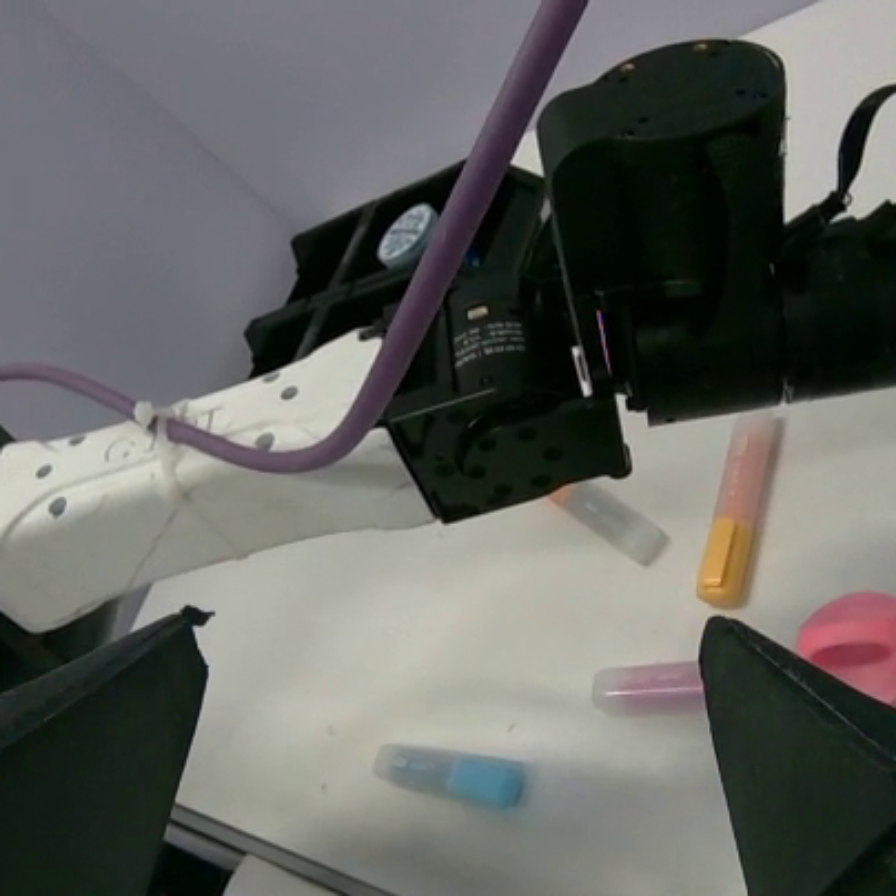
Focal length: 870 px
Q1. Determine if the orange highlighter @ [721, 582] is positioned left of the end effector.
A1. no

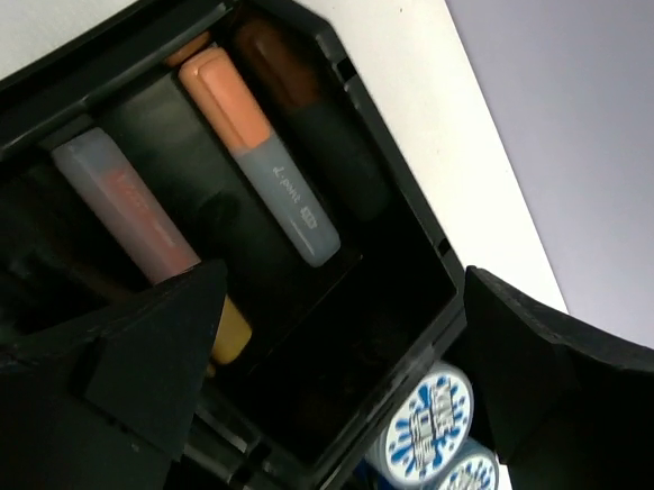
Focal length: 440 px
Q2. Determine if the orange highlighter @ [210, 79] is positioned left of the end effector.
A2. yes

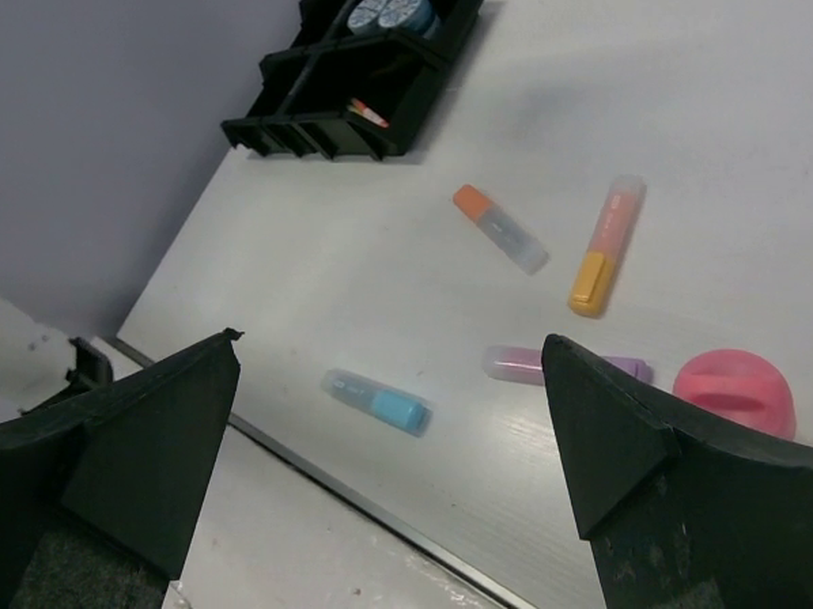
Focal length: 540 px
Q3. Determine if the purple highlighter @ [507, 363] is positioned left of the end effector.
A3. no

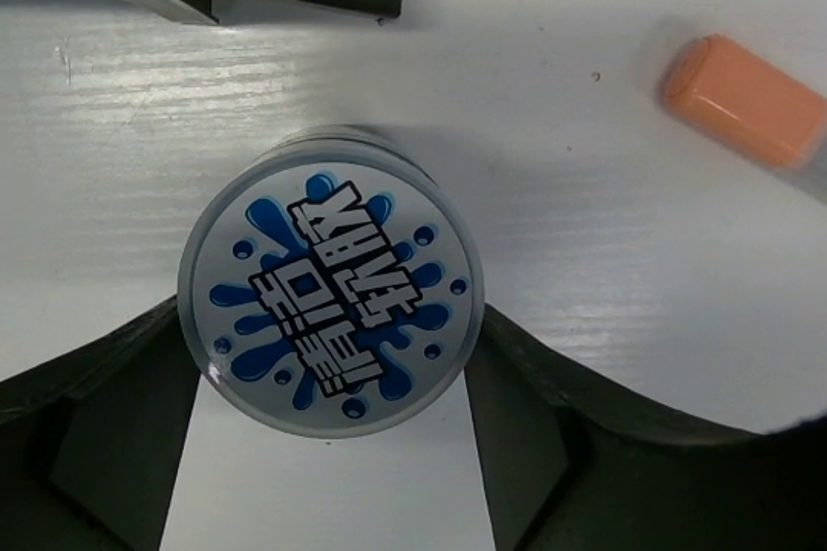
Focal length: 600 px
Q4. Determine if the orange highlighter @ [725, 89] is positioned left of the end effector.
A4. no

